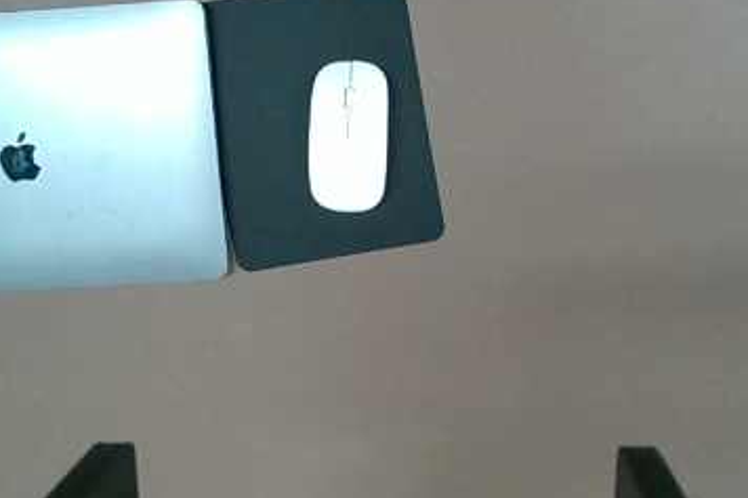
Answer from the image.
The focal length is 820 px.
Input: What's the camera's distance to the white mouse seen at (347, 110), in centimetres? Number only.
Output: 60.2
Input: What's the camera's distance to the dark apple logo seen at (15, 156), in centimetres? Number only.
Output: 61.2
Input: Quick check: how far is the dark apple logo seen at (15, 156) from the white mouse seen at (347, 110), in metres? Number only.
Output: 0.254
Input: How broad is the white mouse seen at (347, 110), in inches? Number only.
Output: 2.3
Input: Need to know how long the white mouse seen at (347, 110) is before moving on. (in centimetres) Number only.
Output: 11.2
